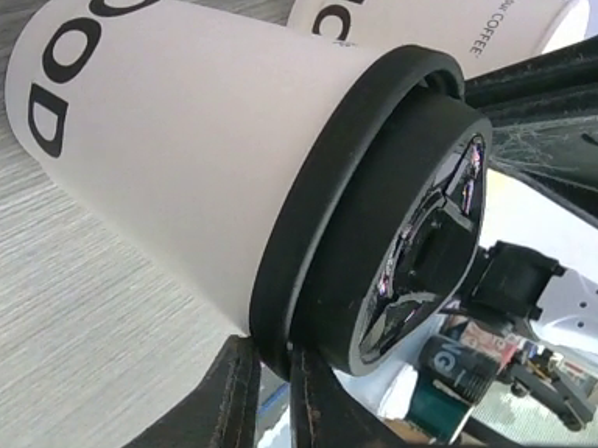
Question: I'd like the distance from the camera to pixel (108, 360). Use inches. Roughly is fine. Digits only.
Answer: 11

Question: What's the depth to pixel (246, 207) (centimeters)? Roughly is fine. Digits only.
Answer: 13

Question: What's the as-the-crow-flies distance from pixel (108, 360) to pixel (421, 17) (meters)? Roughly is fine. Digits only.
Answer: 0.20

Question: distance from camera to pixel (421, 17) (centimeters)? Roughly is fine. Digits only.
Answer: 25

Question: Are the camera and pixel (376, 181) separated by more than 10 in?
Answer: no

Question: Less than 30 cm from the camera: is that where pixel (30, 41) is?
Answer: yes

